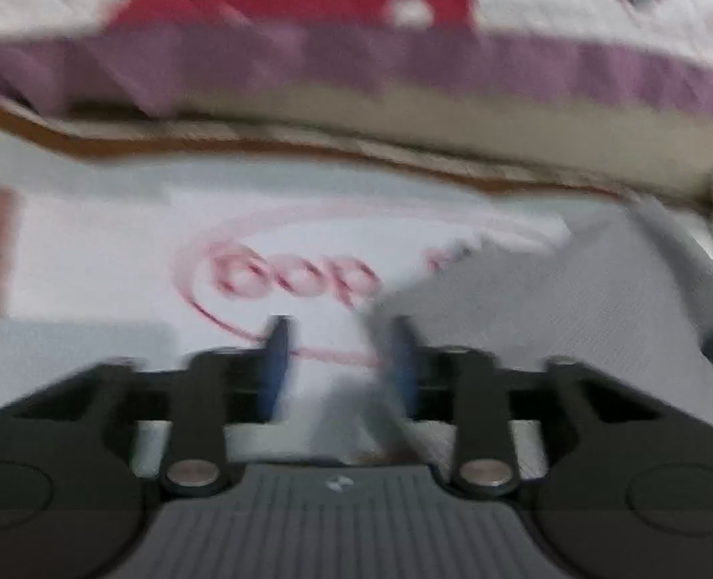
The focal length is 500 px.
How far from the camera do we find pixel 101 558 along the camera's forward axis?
45mm

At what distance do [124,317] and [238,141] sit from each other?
0.431 ft

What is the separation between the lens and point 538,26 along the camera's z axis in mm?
257

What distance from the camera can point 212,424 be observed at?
75 millimetres

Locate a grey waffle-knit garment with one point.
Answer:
(566, 308)

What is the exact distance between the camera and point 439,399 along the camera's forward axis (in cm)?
9.5

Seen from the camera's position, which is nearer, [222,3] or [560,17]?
[222,3]

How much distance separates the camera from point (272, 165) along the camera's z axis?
272 mm

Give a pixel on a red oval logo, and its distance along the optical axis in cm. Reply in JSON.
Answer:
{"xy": [292, 274], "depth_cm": 23.6}

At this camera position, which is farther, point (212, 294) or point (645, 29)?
point (645, 29)

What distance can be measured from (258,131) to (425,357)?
218mm

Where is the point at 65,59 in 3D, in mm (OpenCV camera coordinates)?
(-144, -108, 195)

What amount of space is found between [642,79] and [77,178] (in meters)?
0.380

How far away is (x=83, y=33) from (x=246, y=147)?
114 millimetres

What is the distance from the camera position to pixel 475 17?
0.801 ft

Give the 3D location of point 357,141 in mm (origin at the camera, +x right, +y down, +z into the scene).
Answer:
(1, -96, 315)

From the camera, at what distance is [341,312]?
0.235 metres

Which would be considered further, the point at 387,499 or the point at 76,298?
the point at 76,298

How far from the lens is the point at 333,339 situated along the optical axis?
0.225 meters
